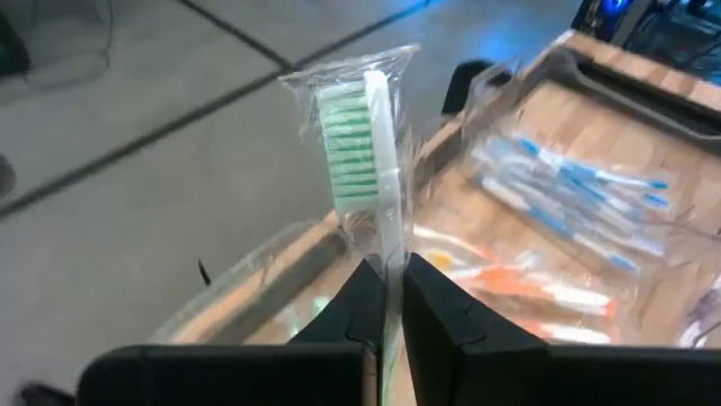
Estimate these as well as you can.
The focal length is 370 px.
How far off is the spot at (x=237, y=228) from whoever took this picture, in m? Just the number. 1.44
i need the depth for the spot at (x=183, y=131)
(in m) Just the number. 1.77
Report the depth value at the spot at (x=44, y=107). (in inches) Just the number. 72
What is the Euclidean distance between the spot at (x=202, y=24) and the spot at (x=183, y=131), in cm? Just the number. 108
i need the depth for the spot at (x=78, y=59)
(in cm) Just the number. 209
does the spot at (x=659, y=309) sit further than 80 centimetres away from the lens no
